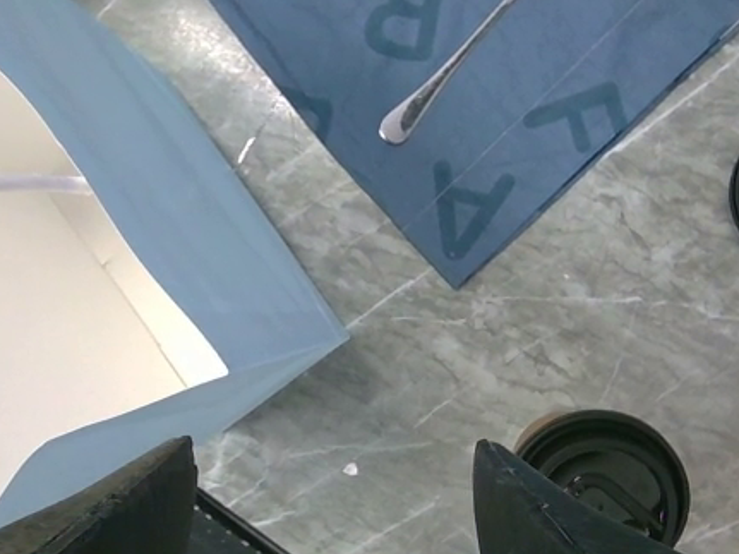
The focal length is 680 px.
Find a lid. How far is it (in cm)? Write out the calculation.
Location: (609, 462)
Edges: (537, 425), (689, 501)
Size in pixels = sqrt((689 - 537)**2 + (501 - 425)**2) = 170 px
True size ~ 7.9 cm
Depth = focal length * true size / size in pixels = 680 * 7.9 / 170 = 31.6 cm
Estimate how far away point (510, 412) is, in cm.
42.6
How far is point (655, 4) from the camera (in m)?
0.384
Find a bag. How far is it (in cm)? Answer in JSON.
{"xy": [7, 338], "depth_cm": 28.9}
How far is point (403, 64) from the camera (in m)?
0.409
